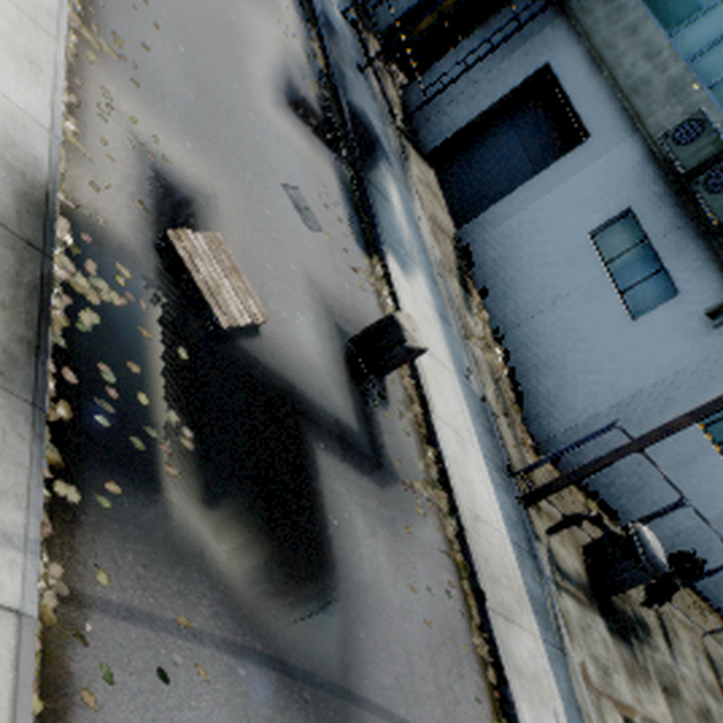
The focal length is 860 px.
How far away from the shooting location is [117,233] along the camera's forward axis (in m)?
9.60

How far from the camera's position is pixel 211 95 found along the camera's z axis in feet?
47.6

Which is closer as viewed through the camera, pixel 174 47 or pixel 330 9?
pixel 174 47

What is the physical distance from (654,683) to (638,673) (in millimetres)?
862

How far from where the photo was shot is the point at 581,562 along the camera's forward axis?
17489 mm

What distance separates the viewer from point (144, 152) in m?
11.3

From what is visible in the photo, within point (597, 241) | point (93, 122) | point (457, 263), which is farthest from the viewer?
point (457, 263)

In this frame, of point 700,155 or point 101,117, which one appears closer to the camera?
point 101,117

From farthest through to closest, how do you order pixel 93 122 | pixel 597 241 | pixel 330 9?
pixel 330 9, pixel 597 241, pixel 93 122

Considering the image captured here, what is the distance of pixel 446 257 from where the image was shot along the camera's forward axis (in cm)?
2169

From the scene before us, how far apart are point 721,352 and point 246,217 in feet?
32.9

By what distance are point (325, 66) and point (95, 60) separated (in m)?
11.4

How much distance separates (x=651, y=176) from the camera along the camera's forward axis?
2072 centimetres

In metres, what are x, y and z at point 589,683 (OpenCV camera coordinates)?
(3.74, 5.37, 14.04)

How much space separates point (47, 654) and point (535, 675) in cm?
854

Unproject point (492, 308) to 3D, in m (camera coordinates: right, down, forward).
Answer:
(3.06, -1.13, 21.59)

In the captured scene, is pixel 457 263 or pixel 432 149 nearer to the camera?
pixel 457 263

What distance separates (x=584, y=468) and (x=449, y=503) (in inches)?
145

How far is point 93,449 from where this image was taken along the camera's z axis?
724 centimetres

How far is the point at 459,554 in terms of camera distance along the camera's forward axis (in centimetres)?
1278

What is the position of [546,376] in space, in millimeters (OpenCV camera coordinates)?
(3996, 451, 19625)

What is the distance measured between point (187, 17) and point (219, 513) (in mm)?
10451

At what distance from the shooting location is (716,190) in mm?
18377
